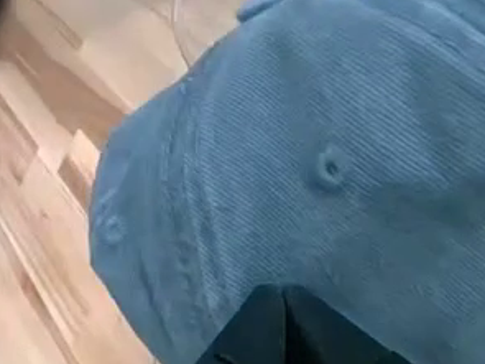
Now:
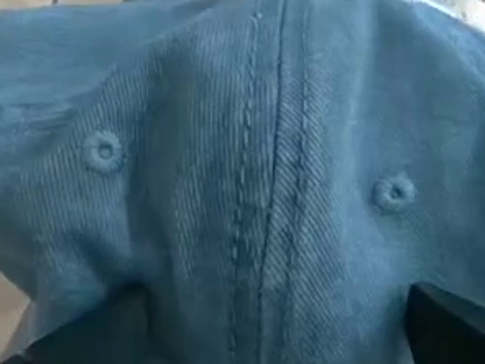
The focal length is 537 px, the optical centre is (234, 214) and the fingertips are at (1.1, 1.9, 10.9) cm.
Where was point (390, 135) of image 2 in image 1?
[312, 113]
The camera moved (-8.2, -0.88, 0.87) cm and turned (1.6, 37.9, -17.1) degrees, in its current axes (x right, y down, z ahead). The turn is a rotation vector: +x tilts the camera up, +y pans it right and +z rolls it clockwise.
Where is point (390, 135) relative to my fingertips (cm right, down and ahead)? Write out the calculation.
Same point in image 1: (312, 113)
Lens distortion: small
With the camera's turn undone = (312, 113) rotated by (-1.6, -37.9, 17.1) degrees = (-35, 90)
Shift in x = -35 − 390 = -425 px
Pixels from centre = -35 − 234 = -269 px
Depth = (focal length × move right − pixels from centre × move ahead) / shift = (537 × (-8.2) − (-269) × 0.87) / (-425) = (-4403.4 − (-234.03)) / (-425) = -4169.37 / (-425) = 9.8 cm
Right of the camera = (x − centre x) × depth / focal length = (390 − 234) × 9.8 / 537 = 2.8 cm
Down from the camera = (y − centre y) × depth / focal length = (135 − 214) × 9.8 / 537 = -1.4 cm
Offset = (right, down, depth) − fingertips = (2.8, -1.4, 9.8) − (1.1, 1.9, 10.9) = (1.7, -3.3, -1.1) cm
Between the fingers? no
